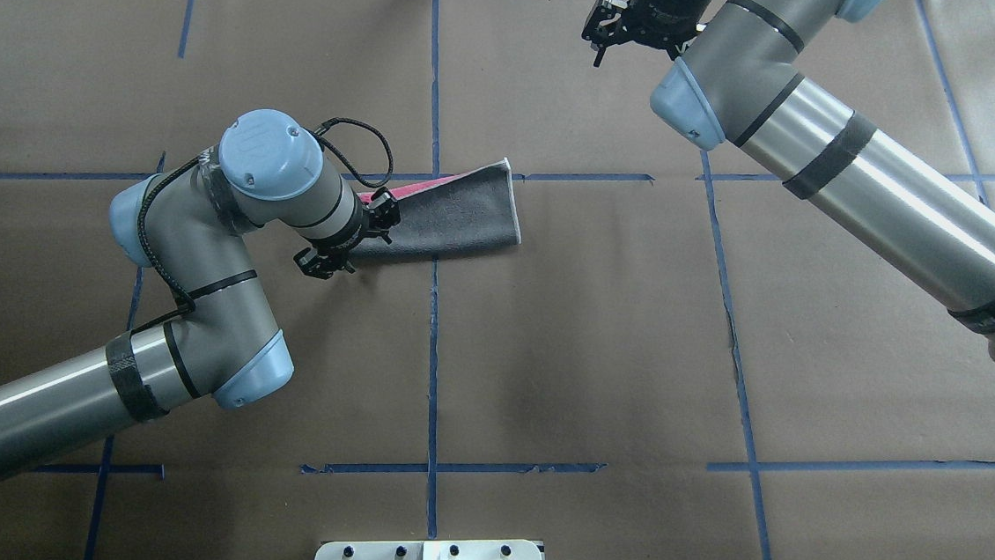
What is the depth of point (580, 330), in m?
0.820
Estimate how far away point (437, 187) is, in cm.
87.4
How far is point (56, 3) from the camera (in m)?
0.997
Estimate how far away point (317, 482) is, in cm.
74.9
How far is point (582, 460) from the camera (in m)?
0.759
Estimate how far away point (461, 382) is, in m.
0.791
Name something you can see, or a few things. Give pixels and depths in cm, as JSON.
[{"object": "white pedestal column", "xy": [425, 553], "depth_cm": 68.6}]
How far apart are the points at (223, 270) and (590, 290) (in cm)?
49.0
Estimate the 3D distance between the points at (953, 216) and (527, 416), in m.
0.484
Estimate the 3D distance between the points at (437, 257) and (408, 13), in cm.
42.2
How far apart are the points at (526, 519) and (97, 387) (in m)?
0.491
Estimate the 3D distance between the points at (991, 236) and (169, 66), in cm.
101.7
